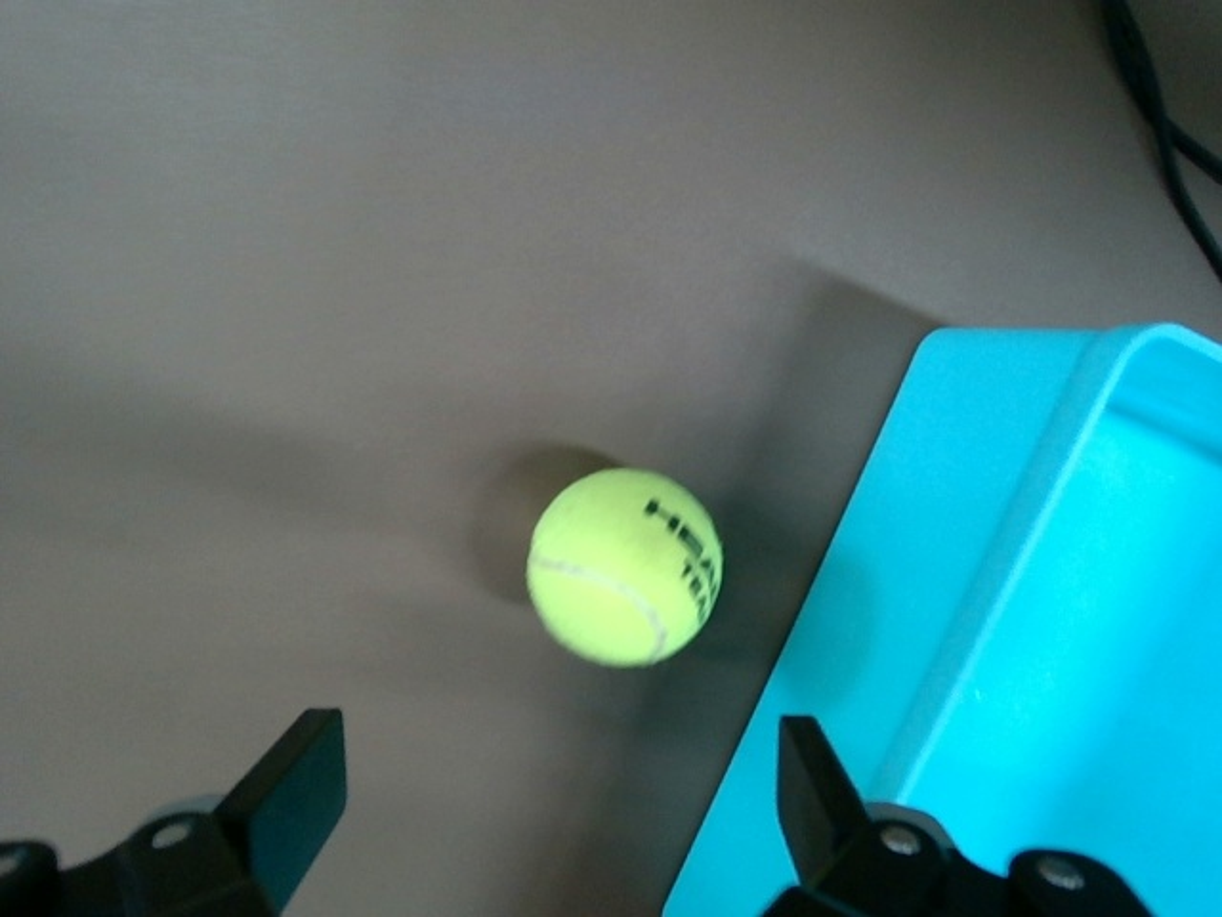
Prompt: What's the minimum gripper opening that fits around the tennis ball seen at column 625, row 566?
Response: 2.6 in

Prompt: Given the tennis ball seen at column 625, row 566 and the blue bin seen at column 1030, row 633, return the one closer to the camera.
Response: the tennis ball

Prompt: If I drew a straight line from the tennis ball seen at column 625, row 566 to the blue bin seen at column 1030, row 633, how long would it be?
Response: 9.8 in

